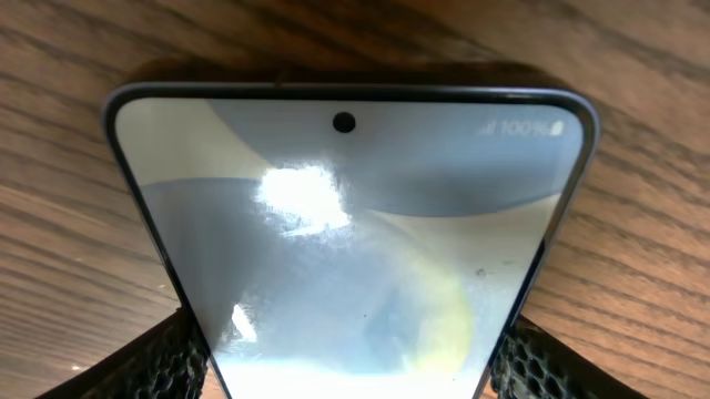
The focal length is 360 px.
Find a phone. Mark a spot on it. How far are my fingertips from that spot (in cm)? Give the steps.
Where the fingertips would meet: pixel (352, 327), depth ~ 9.5 cm
Phone: pixel (353, 204), depth ~ 6.2 cm
Forward = object depth - fingertip depth = 6.2 - 9.5 = -3.3 cm
Right of the fingertips ~ 0.1 cm
Down from the fingertips ~ -3.3 cm
Straight-line distance = sqrt(forward**2 + right**2 + down**2) = sqrt((-3.3)**2 + 0.1**2 + (-3.3)**2) = 4.7 cm
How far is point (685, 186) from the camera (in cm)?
7.2
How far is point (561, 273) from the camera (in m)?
0.09
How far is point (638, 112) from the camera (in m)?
0.06
